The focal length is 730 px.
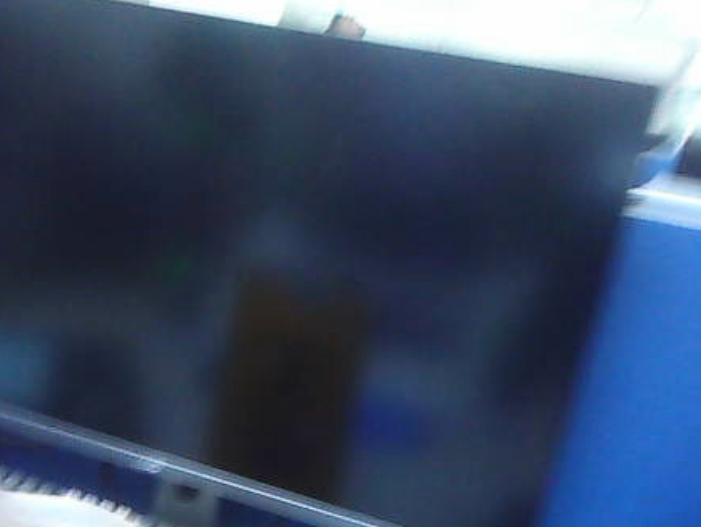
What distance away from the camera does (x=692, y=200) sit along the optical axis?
55.2cm

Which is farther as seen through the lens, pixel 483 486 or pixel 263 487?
pixel 263 487

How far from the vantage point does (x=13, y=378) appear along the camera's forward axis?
24.27 inches

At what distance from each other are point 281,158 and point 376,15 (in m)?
1.147

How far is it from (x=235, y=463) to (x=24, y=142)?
30.0cm

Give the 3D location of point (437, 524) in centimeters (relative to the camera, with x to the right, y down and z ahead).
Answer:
(6.4, 19.3, 53.9)

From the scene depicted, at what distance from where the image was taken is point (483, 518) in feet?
1.733

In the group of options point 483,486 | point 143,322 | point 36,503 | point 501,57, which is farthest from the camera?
point 143,322

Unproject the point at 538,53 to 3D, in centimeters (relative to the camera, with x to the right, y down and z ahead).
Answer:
(11.3, -12.6, 45.4)

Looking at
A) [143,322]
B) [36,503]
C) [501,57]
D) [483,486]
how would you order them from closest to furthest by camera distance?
[36,503]
[501,57]
[483,486]
[143,322]

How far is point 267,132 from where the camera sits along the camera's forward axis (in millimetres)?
504

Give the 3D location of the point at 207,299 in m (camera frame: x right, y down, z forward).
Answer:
(-0.109, 0.028, 0.551)

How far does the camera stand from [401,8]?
1547 mm

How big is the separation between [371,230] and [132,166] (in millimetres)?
187

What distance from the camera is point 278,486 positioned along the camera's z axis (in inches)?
22.41

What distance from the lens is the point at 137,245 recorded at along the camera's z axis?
1.821 ft

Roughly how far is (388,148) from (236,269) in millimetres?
145

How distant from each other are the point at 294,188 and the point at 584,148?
0.190m

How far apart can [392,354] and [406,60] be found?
0.654ft

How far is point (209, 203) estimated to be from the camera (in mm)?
530

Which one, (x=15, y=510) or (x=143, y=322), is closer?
(x=15, y=510)

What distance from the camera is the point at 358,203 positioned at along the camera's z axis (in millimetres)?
500
